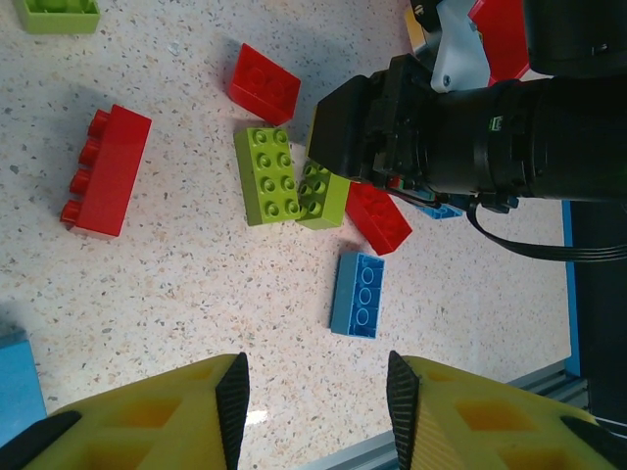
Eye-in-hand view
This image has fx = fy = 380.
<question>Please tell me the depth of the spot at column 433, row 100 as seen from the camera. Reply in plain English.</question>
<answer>Maybe 8.1 inches.</answer>
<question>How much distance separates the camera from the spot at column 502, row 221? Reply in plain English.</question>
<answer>Maybe 19.5 inches.</answer>
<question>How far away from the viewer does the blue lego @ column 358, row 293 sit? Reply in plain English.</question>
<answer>I'd say 11.7 inches.</answer>
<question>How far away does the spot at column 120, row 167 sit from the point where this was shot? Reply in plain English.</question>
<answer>Maybe 7.3 inches.</answer>
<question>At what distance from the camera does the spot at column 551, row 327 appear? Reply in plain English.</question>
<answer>22.5 inches, roughly.</answer>
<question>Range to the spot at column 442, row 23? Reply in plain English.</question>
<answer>Roughly 8.3 inches from the viewpoint.</answer>
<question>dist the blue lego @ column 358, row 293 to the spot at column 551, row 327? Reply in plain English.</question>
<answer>That's roughly 17.2 inches.</answer>
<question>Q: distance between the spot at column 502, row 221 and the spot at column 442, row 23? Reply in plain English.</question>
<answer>It comes to 13.8 inches.</answer>
